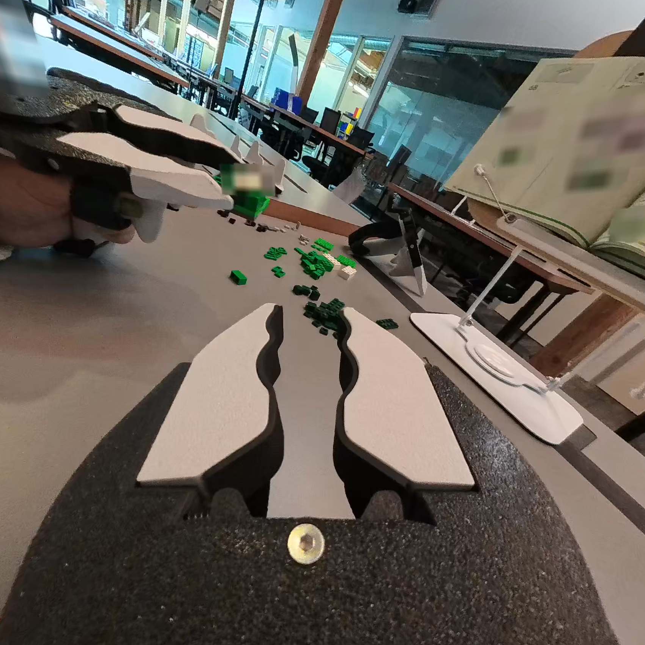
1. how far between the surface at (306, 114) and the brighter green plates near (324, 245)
That's roughly 14.6 ft.
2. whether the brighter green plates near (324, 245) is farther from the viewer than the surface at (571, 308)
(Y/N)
N
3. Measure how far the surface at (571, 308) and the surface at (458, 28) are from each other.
Around 12.7 ft, point to point.
